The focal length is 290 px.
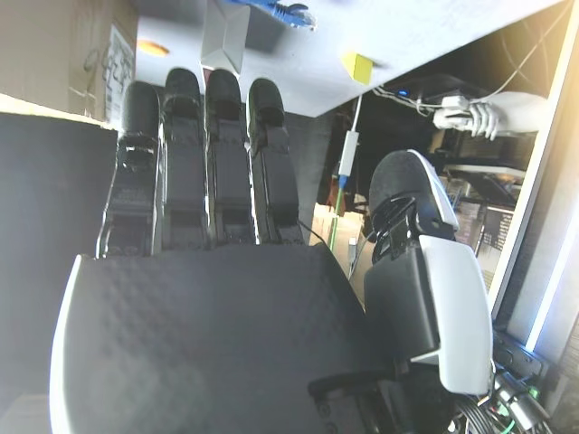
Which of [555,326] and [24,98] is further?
[555,326]

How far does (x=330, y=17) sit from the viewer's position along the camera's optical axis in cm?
26.9

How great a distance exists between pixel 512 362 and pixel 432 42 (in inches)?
14.65

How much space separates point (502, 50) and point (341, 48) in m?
0.649

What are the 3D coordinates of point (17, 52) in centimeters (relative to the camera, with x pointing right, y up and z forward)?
(-15.8, 10.4, 15.4)

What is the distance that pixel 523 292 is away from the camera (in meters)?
0.364

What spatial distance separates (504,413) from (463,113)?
82.5 centimetres

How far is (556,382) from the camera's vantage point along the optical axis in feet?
0.984

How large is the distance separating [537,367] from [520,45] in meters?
0.755

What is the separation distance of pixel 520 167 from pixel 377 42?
1.289 m

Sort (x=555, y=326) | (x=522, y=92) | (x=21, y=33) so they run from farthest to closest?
(x=522, y=92)
(x=555, y=326)
(x=21, y=33)

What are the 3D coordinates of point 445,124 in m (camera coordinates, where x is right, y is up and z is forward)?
(0.498, 0.350, 0.911)

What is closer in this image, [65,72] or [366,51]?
[65,72]

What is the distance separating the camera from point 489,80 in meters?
0.740

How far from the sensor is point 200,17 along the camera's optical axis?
0.311 metres

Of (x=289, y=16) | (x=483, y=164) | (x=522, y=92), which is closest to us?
(x=289, y=16)

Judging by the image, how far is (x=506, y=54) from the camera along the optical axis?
69.0cm

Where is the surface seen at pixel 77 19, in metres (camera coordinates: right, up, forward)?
(-0.160, 0.160, 0.202)

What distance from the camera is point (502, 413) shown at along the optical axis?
269 millimetres

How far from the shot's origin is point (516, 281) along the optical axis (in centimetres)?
37.6

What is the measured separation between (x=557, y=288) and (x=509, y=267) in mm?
65

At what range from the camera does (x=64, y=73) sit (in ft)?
0.649

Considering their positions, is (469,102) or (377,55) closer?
(377,55)
